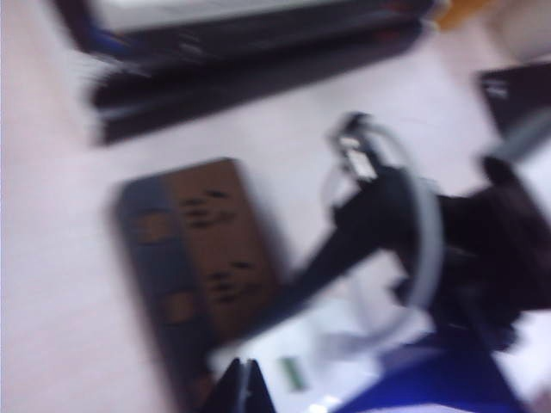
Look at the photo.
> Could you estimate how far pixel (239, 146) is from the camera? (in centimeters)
26.6
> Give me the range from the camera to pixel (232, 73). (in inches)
9.5
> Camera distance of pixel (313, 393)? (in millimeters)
133
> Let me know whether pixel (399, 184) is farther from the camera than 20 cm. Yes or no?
No.
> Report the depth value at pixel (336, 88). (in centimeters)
31.9
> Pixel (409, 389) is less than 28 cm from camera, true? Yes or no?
Yes.
